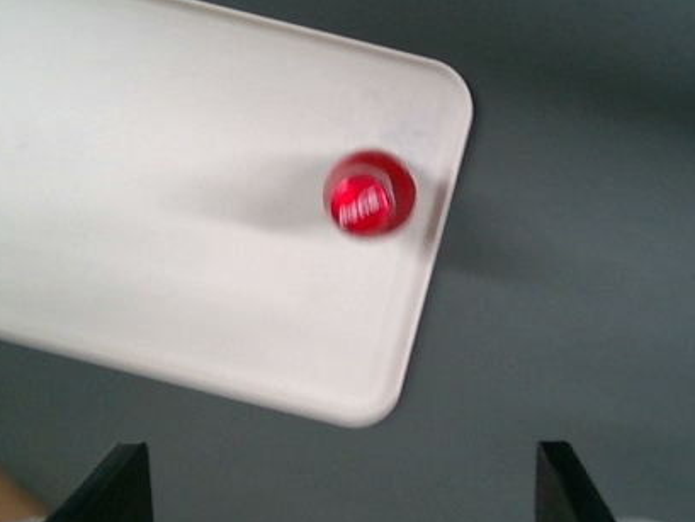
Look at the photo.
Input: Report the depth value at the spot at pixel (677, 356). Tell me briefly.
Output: Measured from the camera, the spot at pixel (677, 356) is 47.7cm away.
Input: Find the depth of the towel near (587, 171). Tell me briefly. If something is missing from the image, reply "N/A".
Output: N/A
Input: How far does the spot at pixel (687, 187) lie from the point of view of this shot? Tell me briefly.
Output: The depth of the spot at pixel (687, 187) is 45.7cm.
